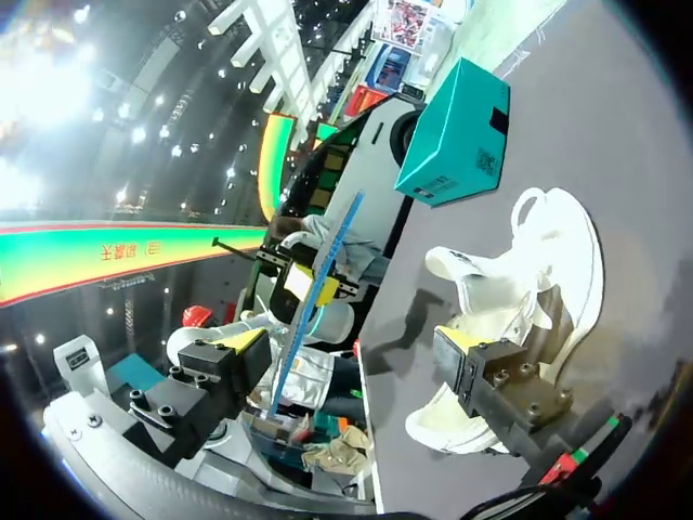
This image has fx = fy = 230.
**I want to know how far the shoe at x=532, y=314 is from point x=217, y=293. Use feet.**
23.6

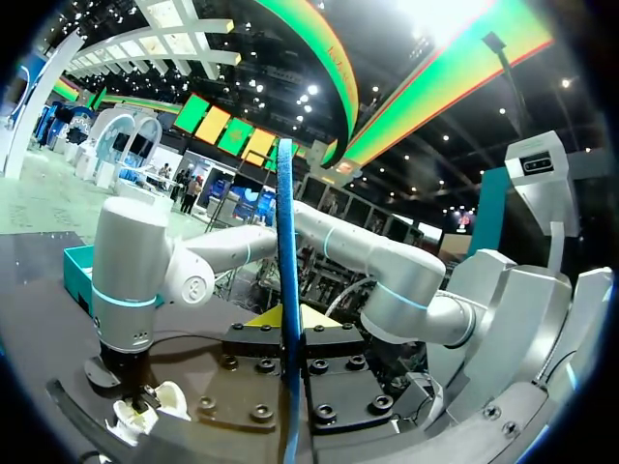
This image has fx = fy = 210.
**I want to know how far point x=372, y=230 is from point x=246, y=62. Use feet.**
18.2

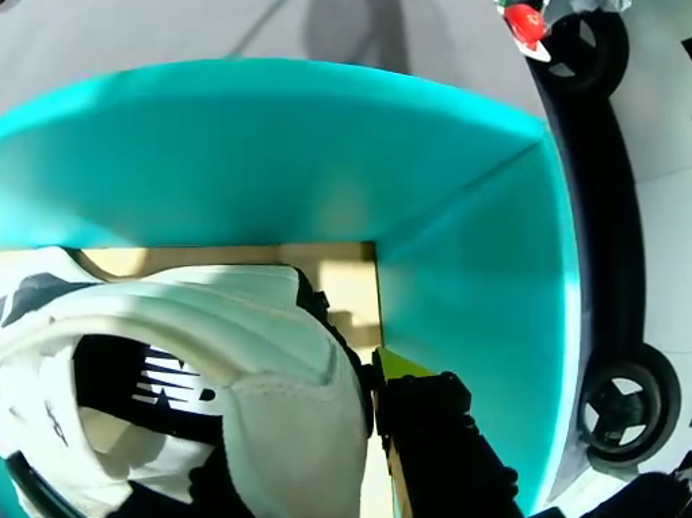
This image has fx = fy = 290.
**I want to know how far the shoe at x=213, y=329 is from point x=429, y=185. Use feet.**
0.3

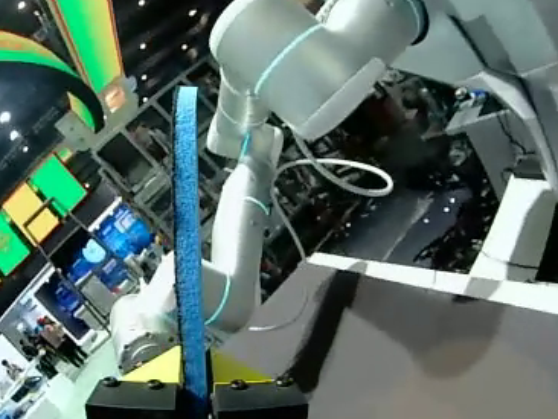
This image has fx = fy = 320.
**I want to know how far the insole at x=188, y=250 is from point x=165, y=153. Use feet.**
7.5

